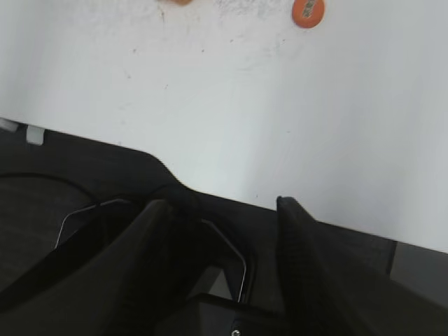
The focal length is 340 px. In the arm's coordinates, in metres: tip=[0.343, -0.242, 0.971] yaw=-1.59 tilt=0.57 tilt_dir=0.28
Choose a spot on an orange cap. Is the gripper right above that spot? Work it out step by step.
Orange cap: at (306, 10)
Where the gripper would land: (257, 207)
Gap right in the image ≈ 0.047 m
Gap up in the image ≈ 0.172 m
Image right, in the arm's axes = (cos(yaw), sin(yaw)) = (cos(-1.59), sin(-1.59)) = (-0.019, -1.000)
Image up, in the arm's axes = (-sin(yaw), cos(yaw)) = (1.000, -0.019)
Move = gap right * image right + gap up * image up = 0.047 * (-0.019, -1.000) + 0.172 * (1.000, -0.019) = (0.171, -0.050) m
New position = tip + move = (0.343, -0.242) + (0.171, -0.050) = (0.514, -0.292) m
Distance to move = sqrt(0.171^2 + (-0.050)^2) = 0.178 m
Lined up (within 0.02 m)? 0.178 >= 0.02, so no
